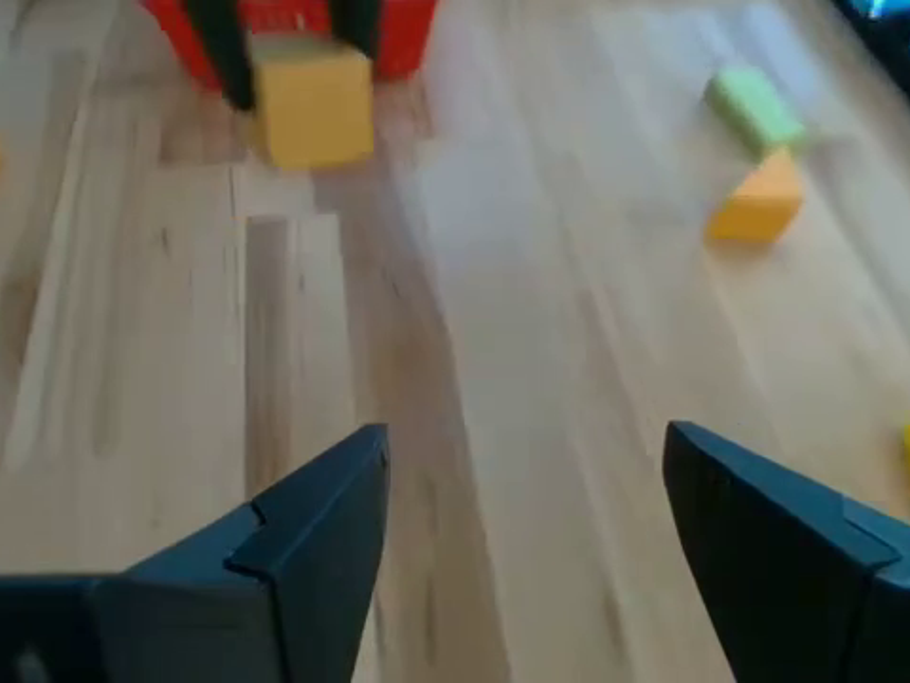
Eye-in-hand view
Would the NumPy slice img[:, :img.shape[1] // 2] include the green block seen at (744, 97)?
no

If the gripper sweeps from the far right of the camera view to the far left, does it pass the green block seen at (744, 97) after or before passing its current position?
before

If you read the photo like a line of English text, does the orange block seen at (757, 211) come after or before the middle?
after

